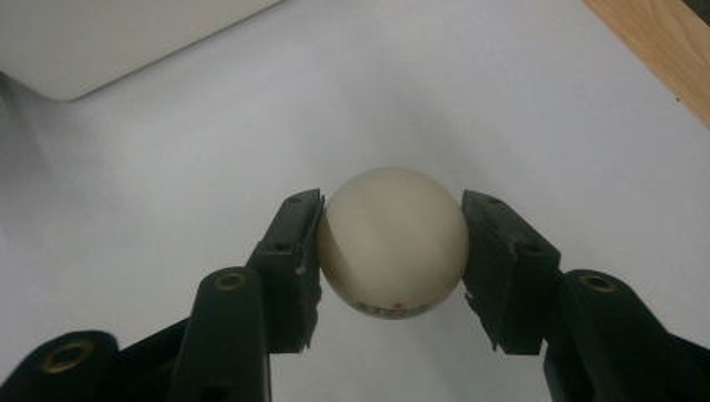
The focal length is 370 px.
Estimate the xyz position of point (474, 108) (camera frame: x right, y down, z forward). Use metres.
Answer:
(0.086, -0.066, 0.259)

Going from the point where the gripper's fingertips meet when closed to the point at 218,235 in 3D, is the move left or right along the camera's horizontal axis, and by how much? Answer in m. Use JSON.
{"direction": "left", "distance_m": 0.095}

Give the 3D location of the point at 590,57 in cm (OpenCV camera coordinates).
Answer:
(17.9, -10.8, 27.4)

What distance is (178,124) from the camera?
0.812 feet

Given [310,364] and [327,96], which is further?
[327,96]

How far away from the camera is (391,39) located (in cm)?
27.0

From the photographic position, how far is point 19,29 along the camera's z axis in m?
0.185

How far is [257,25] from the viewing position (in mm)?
269

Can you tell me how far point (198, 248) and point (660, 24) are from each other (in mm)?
386

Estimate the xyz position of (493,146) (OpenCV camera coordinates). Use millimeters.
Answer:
(96, -37, 252)

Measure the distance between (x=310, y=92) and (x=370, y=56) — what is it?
0.053 meters

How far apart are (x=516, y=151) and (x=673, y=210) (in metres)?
0.112

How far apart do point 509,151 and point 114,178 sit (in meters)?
0.266

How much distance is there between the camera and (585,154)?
253 millimetres

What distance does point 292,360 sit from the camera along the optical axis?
0.213m

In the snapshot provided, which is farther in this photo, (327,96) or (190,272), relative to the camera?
(327,96)

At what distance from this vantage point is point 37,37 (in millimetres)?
194

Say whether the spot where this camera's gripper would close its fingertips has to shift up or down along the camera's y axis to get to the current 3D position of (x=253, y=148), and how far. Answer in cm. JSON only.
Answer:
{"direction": "up", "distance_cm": 4.2}

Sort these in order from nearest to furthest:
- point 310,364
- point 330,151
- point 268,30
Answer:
point 310,364 < point 330,151 < point 268,30

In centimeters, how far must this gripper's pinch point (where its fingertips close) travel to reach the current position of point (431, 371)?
14.3

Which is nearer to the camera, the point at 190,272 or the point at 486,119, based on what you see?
the point at 190,272

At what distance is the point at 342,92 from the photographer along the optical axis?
10.15 inches

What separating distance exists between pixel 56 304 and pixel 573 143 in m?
0.351

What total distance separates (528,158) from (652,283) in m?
0.110

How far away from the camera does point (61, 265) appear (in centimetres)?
22.2

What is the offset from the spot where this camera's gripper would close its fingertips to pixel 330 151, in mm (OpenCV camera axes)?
(-25, -40, 134)

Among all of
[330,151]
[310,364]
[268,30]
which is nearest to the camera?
[310,364]
